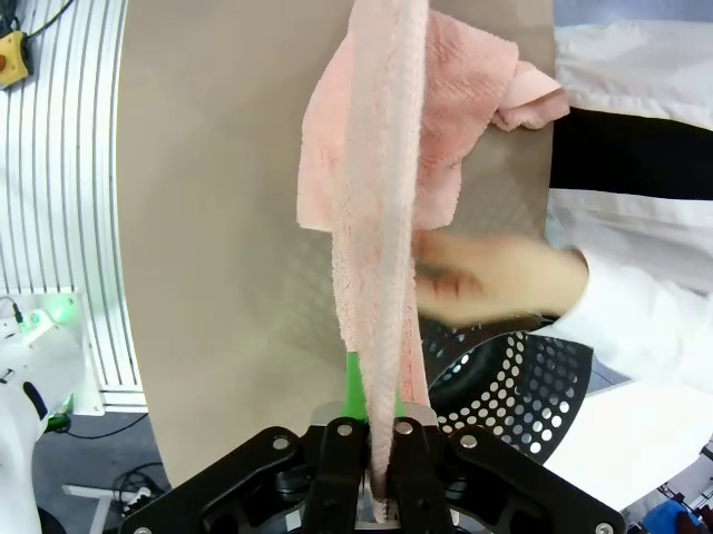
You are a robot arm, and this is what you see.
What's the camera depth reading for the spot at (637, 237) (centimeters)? Maybe 42.2 cm.
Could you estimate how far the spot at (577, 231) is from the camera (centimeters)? It's roughly 52.4 cm from the lens.
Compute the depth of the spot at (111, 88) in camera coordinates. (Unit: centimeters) Around 48.7 cm.
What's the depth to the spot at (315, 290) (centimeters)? Roughly 51.1 cm.
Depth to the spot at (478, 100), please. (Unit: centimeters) About 45.1 cm.
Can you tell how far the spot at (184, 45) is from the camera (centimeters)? 38.6 cm from the camera.
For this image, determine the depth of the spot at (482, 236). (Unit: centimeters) The camera is 54.7 cm from the spot at (482, 236).
